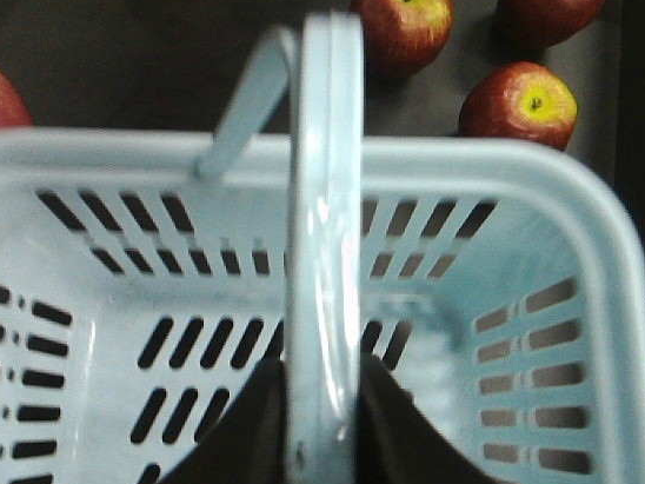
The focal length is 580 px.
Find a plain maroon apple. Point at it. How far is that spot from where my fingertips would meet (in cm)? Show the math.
Where the fingertips would meet: pixel (320, 399), depth ≈ 12.0 cm
Plain maroon apple: pixel (522, 101), depth ≈ 38.3 cm
Ahead = object depth - fingertip depth = 38.3 - 12.0 = 26.3 cm
Right of the fingertips ≈ 13.2 cm
Down from the fingertips ≈ -13.0 cm
Distance = sqrt(ahead^2 + right^2 + down^2) = sqrt(26.3^2 + 13.2^2 + (-13.0)^2) = 32.2 cm
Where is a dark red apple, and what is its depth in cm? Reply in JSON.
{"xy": [534, 21], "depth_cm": 45.2}
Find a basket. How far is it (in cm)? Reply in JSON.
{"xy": [132, 270], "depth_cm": 32.4}
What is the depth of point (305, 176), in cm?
10.6
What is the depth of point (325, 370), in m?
0.097
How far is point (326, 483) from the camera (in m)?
0.094
